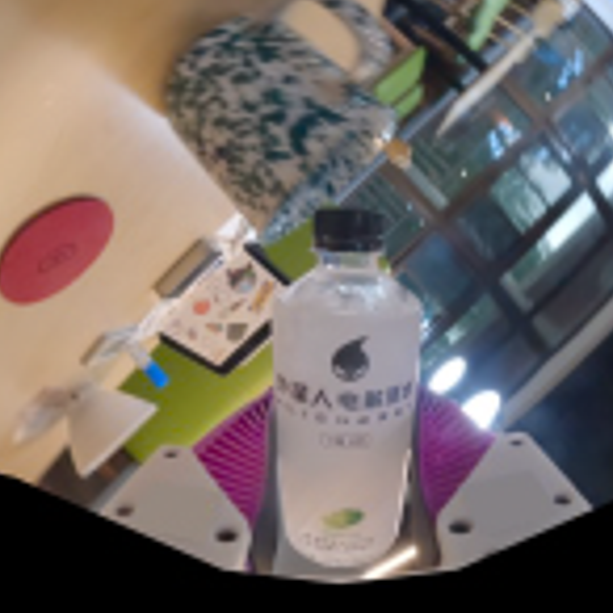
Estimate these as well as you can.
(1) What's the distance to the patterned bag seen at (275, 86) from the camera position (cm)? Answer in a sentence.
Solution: The estimated depth of the patterned bag seen at (275, 86) from the camera is 13.7 centimeters.
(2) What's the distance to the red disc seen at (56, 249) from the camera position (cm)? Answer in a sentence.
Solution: The estimated depth of the red disc seen at (56, 249) from the camera is 18.5 centimeters.
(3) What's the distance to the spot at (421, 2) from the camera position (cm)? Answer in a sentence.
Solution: The estimated depth of the spot at (421, 2) from the camera is 184.8 centimeters.
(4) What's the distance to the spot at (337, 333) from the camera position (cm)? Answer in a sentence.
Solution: The estimated depth of the spot at (337, 333) from the camera is 10.6 centimeters.
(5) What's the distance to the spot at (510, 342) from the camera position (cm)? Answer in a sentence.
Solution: The estimated depth of the spot at (510, 342) from the camera is 298.2 centimeters.
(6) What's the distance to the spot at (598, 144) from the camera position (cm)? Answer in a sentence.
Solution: The estimated depth of the spot at (598, 144) from the camera is 240.0 centimeters.
